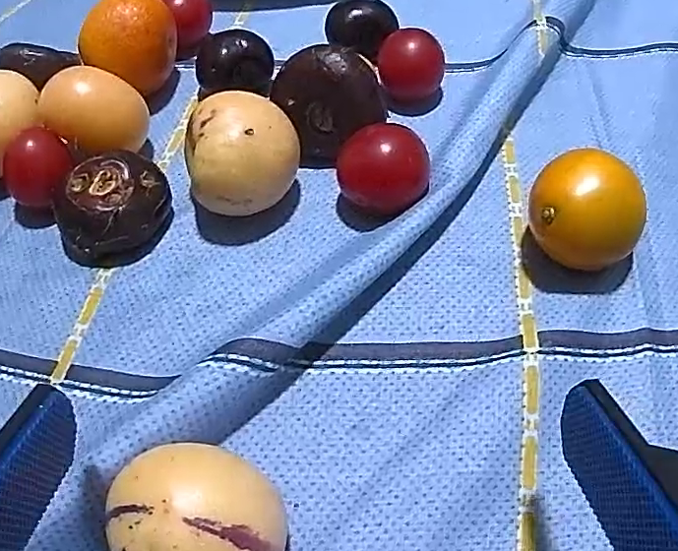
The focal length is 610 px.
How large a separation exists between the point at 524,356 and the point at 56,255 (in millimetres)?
157

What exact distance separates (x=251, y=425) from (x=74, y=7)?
0.29 meters

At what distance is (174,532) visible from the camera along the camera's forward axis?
0.11m

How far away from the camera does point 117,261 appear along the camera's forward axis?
0.19 m

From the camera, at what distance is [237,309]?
182mm

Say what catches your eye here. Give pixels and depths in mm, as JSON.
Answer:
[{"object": "streaked yellow fruit", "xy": [196, 524], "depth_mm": 111}]

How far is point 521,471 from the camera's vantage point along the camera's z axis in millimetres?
146

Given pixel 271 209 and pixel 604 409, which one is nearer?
pixel 604 409

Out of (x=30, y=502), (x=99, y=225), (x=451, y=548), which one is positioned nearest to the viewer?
(x=30, y=502)

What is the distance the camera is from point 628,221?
0.537 feet

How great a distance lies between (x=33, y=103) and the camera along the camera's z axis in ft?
0.68

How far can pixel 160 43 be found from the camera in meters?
0.23

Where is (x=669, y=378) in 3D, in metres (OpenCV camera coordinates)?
(0.098, 0.032, 0.159)

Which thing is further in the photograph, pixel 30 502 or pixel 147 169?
pixel 147 169

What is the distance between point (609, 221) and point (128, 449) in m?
0.14

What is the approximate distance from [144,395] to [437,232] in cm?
10.5

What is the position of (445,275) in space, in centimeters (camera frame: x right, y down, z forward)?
(3.3, 0.0, 18.7)

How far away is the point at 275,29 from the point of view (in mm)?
283
